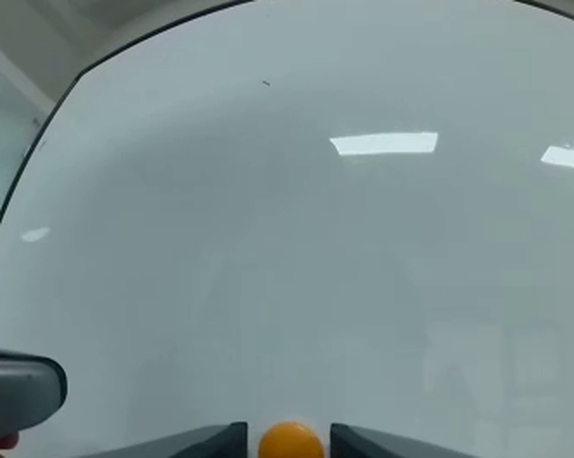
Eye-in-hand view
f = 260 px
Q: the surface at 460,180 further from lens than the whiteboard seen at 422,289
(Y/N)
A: Y.
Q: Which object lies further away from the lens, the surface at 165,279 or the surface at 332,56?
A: surface at 332,56
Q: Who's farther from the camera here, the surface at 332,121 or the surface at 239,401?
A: surface at 332,121
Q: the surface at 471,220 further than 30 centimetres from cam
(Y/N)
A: N.
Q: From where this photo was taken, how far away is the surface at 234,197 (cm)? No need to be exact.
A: 16
